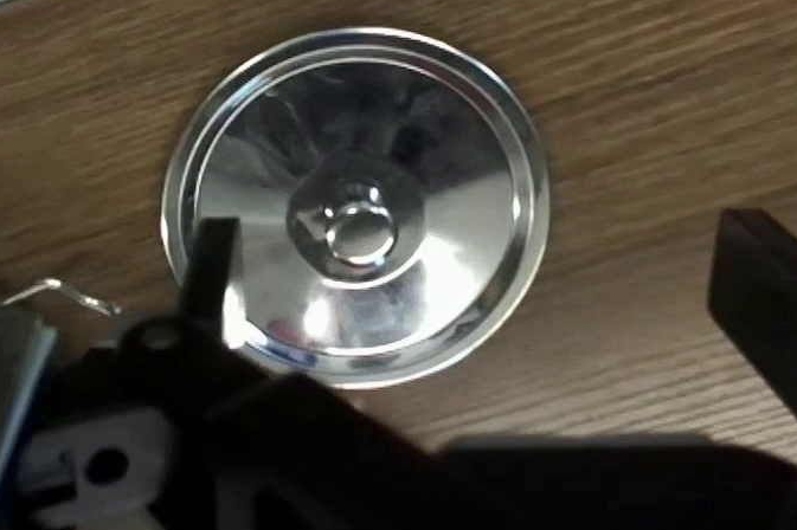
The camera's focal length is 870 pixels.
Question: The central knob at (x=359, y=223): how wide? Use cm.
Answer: approx. 1.8 cm

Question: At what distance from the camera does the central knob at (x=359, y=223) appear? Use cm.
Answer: approx. 22.2 cm

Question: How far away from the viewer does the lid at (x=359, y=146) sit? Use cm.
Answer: approx. 21.6 cm

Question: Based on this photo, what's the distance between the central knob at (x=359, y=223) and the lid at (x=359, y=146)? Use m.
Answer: approx. 0.020 m

